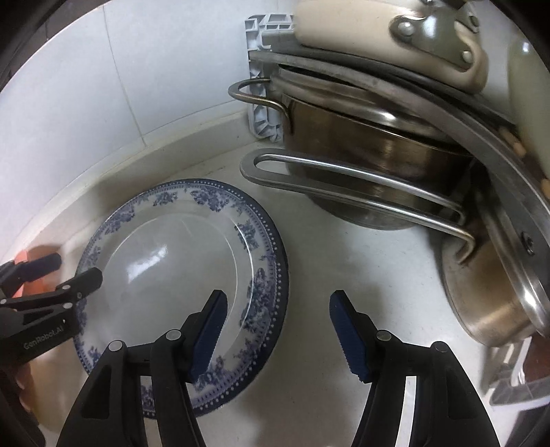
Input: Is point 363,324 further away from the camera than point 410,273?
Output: no
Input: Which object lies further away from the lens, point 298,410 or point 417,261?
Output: point 417,261
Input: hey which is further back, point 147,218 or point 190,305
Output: point 147,218
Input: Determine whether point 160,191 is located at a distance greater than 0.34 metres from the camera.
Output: no
